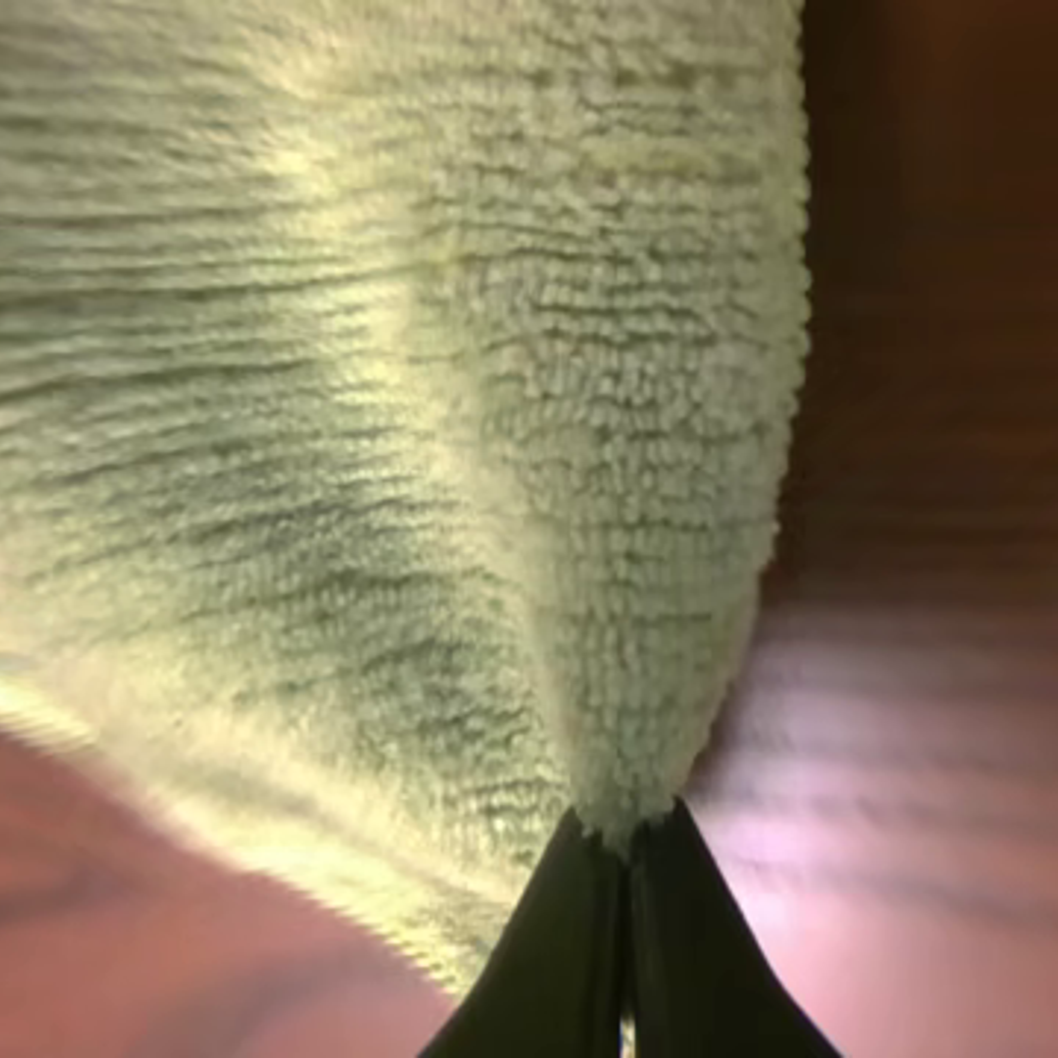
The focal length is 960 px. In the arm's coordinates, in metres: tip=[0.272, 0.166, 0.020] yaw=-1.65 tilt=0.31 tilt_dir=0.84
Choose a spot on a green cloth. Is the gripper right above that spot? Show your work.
Green cloth: at (242, 318)
Going straight down, the gripper lands at: (659, 755)
Gap right in the image ≈ -0.056 m
Gap up in the image ≈ 0.053 m
Image right, in the arm's axes = (cos(yaw), sin(yaw)) = (cos(-1.65), sin(-1.65)) = (-0.079, -0.997)
Image up, in the arm's axes = (-sin(yaw), cos(yaw)) = (0.997, -0.079)
Move = gap right · image right + gap up · image up = -0.056 · (-0.079, -0.997) + 0.053 · (0.997, -0.079) = (0.057, 0.052) m
Target = tip + move = (0.272, 0.166) + (0.057, 0.052) = (0.329, 0.218) m
Distance to move = √(0.057² + 0.052²) = 0.077 m
Lined up (within 0.02 m)? 0.077 ≥ 0.02, so no
